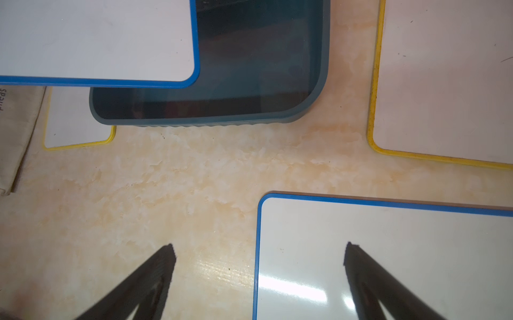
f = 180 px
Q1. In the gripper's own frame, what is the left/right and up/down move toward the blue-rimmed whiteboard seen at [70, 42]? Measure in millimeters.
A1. left 154 mm; up 100 mm

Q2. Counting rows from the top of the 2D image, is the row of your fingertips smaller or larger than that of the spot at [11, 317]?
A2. smaller

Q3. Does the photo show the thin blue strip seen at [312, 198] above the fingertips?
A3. yes

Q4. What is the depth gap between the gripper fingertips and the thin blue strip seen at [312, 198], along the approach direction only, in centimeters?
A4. 13.0 cm

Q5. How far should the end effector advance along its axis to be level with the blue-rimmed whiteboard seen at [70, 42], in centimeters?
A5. 10.7 cm

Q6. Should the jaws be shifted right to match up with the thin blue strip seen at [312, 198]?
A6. yes

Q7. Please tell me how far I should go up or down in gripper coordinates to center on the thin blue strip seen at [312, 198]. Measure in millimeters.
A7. down 66 mm

